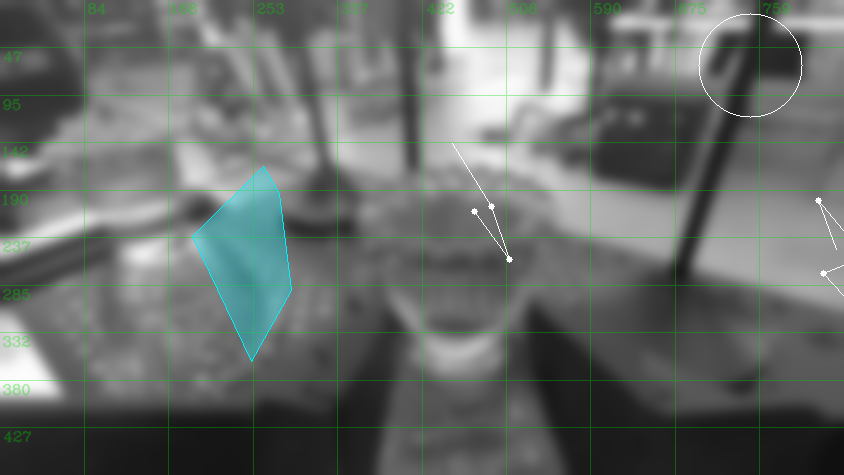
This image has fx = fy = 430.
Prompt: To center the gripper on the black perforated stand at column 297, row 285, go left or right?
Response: Left.

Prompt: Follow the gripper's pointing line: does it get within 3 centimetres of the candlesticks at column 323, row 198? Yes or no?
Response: No.

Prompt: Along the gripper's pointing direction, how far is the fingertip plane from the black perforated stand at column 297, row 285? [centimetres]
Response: 9.5 centimetres.

